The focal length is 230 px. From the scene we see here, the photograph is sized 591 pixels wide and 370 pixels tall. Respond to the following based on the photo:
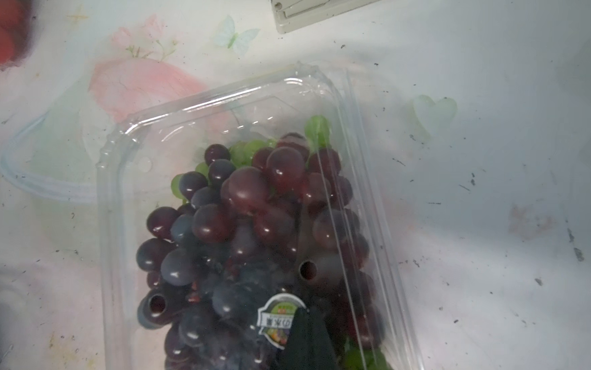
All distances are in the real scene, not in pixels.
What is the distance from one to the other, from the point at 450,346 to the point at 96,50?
0.42m

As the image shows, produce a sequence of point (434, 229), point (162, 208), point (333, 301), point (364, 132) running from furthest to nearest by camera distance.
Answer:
point (364, 132)
point (434, 229)
point (162, 208)
point (333, 301)

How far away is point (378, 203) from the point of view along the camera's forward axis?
0.597ft

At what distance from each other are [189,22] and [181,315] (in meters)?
0.26

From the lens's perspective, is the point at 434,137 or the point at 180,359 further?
the point at 434,137

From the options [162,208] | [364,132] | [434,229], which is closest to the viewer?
[162,208]

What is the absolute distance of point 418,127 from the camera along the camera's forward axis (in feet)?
0.61

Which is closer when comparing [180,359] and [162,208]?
[180,359]

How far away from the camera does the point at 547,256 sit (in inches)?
6.17

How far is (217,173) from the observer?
14.7cm

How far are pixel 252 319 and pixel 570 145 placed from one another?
251 mm

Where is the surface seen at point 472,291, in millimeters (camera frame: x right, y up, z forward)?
(130, -73, 161)

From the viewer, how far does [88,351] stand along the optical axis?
203mm

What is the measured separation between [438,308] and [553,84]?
188 mm

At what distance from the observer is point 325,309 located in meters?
0.10

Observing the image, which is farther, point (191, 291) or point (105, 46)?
point (105, 46)

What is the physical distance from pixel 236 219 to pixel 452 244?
15.9 centimetres

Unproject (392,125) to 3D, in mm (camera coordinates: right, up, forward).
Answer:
(82, 47, 190)

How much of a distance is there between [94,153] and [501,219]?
0.37 metres

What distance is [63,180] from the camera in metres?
0.24

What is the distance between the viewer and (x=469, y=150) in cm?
17.7

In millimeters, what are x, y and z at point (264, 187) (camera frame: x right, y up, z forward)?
(-15, -2, 114)

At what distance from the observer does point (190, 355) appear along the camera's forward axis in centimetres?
11.2
